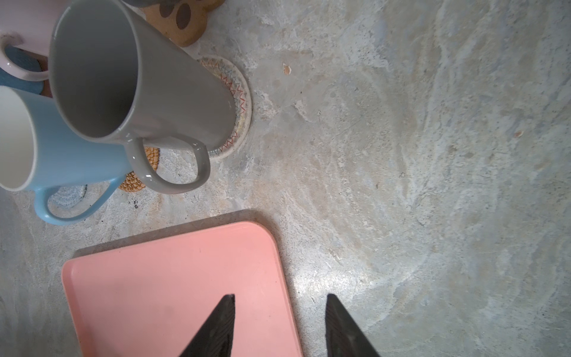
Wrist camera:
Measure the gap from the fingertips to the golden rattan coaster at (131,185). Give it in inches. About 10.9 inches.
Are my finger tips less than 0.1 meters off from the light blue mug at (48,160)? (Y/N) N.
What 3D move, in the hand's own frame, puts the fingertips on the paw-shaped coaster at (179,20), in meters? Left 0.105 meters, up 0.148 meters, forward 0.225 meters.
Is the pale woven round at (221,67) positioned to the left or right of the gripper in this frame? Left.
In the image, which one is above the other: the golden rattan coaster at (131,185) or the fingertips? The golden rattan coaster at (131,185).
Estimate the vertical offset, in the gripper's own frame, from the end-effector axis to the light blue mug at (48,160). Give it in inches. Up 1.3 inches.
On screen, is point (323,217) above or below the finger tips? Above.
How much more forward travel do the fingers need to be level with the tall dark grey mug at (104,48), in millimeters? About 114 millimeters.
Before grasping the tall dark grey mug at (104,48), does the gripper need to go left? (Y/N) Y.
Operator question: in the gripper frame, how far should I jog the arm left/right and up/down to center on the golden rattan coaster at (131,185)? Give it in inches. Left 7.7 inches, down 1.1 inches.
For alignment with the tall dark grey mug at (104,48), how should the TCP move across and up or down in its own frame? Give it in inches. Left 4.8 inches, up 4.3 inches.
